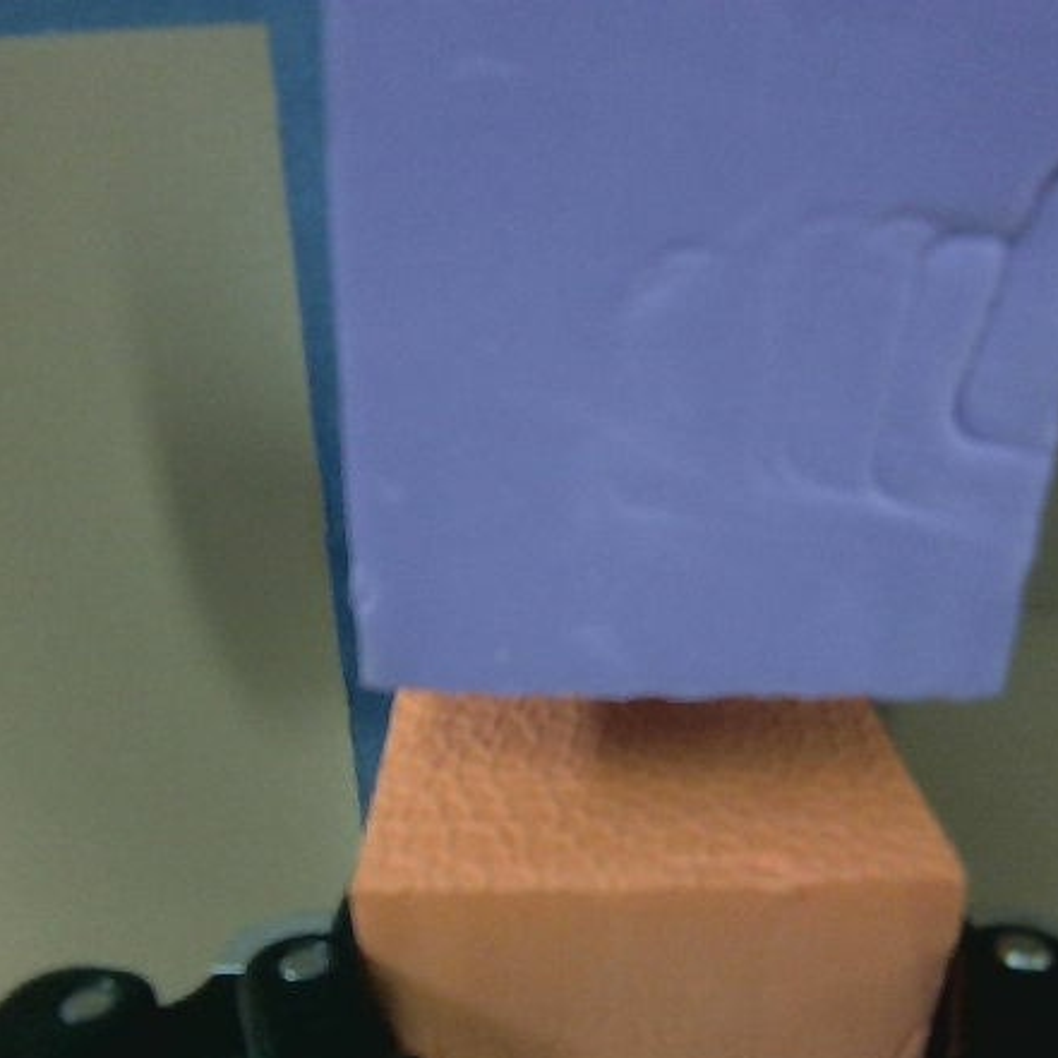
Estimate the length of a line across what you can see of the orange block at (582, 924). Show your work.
Physical size ≈ 5.7 cm
Edge pixels: (355, 920), (955, 933)
Apparent size = sqrt((955 - 355)^2 + (933 - 920)^2) = 600 px
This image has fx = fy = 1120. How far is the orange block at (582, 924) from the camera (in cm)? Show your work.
Depth = focal length * physical size / apparent size = 1120 * 5.7 / 600 = 10.6 cm
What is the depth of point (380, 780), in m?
0.12
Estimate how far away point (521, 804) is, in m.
0.11
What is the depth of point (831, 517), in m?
0.09
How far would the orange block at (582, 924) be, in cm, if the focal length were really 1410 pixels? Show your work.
Depth = focal length * physical size / apparent size = 1410 * 5.7 / 600 = 13.4 cm
